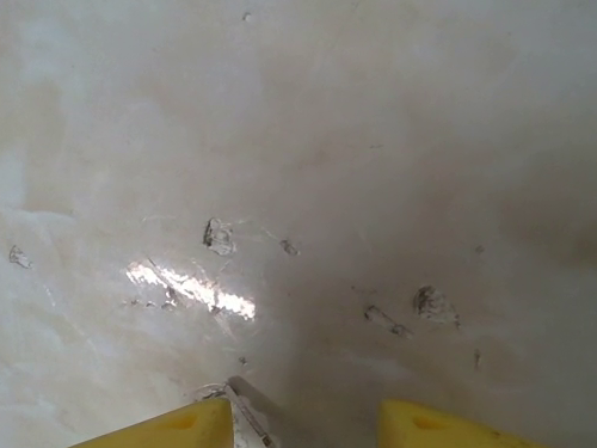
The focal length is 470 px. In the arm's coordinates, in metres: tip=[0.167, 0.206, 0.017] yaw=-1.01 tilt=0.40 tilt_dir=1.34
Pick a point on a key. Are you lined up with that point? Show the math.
Key: pixel (260, 430)
Going straight down, the gripper lands at: (317, 399)
Error right in the picture: about -0.013 m
Error up in the picture: about -0.010 m
Picture right, in the arm's axes = (cos(yaw), sin(yaw)) = (cos(-1.01), sin(-1.01)) = (0.532, -0.847)
Picture up, in the arm's axes = (-sin(yaw), cos(yaw)) = (0.847, 0.532)
Move = error right * picture right + error up * picture up = -0.013 * (0.532, -0.847) + (-0.010) * (0.847, 0.532) = (-0.015, 0.006) m
Target = tip + move = (0.167, 0.206) + (-0.015, 0.006) = (0.152, 0.212) m
Distance to move = sqrt((-0.015)^2 + 0.006^2) = 0.016 m
Lined up (within 0.02 m)? 0.016 < 0.02, so yes
